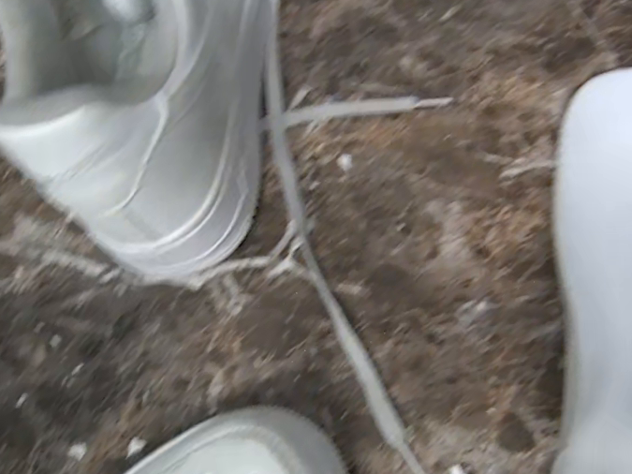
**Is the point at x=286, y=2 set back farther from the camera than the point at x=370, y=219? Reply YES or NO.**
YES

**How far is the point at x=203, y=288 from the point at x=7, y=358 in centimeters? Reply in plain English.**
approx 10.3cm

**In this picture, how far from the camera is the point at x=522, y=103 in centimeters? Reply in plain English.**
32.4cm.

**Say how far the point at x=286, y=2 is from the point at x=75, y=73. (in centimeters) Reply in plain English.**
They're about 13.5cm apart.

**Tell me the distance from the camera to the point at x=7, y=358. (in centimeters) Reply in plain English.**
Maybe 34.6cm.

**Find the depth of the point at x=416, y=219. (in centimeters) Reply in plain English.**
31.5cm from the camera.

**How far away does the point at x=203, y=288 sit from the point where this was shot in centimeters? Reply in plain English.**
33.2cm.

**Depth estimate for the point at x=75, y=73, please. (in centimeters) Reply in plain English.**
About 31.0cm.

